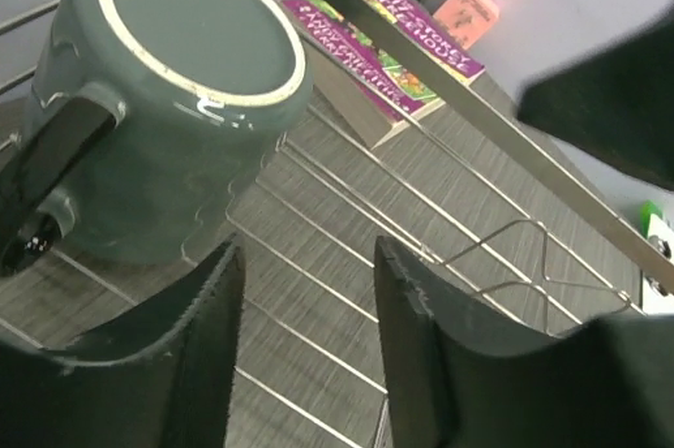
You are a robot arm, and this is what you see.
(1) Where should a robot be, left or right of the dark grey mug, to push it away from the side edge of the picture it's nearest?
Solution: Left.
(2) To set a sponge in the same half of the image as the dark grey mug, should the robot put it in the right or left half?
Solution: Left.
